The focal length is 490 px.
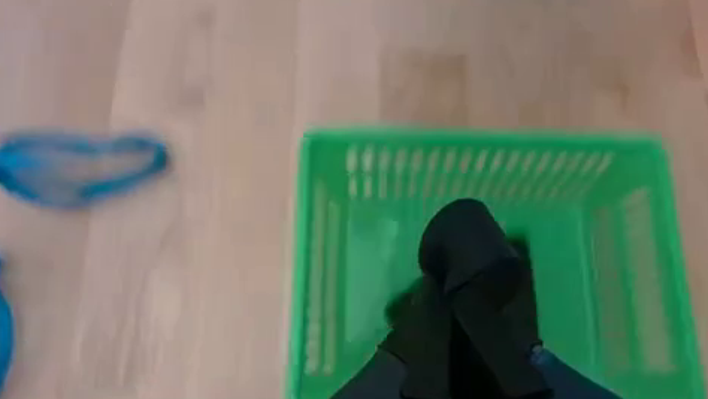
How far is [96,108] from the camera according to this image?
26.8 centimetres

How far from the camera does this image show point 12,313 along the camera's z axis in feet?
0.765

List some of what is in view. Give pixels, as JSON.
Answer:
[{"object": "black rubber band", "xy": [462, 245]}]

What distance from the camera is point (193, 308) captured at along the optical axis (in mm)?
231

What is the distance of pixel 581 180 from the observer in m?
0.216

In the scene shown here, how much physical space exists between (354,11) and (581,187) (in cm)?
16.1

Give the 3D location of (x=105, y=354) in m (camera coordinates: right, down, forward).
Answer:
(-0.112, 0.071, 0.226)

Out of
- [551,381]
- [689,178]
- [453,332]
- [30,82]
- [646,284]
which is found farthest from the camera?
[30,82]

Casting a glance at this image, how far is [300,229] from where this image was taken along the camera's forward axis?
0.597 feet

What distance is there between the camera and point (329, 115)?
0.863ft

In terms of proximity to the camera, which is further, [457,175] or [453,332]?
[457,175]

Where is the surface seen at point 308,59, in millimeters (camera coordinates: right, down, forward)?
(-24, -77, 275)

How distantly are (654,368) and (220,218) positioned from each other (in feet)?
0.675

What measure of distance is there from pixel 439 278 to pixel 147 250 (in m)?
0.180

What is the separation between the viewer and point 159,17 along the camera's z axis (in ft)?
0.940

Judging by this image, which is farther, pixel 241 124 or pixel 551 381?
pixel 241 124

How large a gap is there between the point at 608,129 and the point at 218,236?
0.702 feet

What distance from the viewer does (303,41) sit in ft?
0.916
